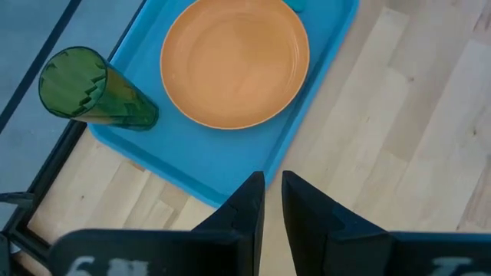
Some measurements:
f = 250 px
- To bring the green cup within the gripper's grasp, should the gripper travel toward the camera image's right side?
a. no
b. yes
- a. no
- If the green cup swapped spots with whatever lies at the centre of the frame, would the green cup head left or right?
a. left
b. right
- b. right
